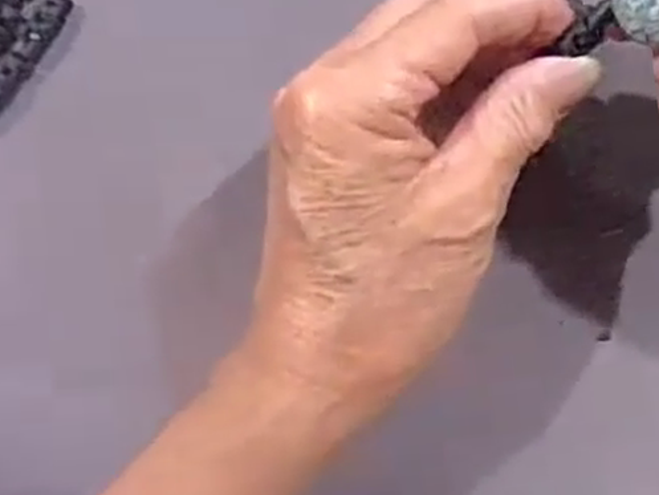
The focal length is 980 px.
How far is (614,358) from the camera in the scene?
292mm

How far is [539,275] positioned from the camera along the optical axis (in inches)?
11.61

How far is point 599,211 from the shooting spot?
0.976 ft

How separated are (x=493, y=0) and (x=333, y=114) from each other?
0.05m

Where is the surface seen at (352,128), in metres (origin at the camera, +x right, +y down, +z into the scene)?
(0.007, -0.029, 0.237)

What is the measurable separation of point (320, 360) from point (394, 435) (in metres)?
0.06

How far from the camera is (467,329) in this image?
29.6 centimetres

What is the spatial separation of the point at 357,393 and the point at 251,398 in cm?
2.6

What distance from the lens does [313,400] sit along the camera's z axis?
0.805ft

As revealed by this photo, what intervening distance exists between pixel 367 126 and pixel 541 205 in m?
0.09

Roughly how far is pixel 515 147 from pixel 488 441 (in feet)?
0.31

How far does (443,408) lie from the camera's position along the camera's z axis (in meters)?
0.30

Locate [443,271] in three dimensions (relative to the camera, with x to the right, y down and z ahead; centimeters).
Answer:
(3.0, 0.6, 24.7)

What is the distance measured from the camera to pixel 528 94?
25.5 centimetres

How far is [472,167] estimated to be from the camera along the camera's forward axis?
249 mm

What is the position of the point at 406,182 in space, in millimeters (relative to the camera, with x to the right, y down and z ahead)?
(21, -16, 245)

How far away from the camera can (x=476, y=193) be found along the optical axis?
0.25 metres
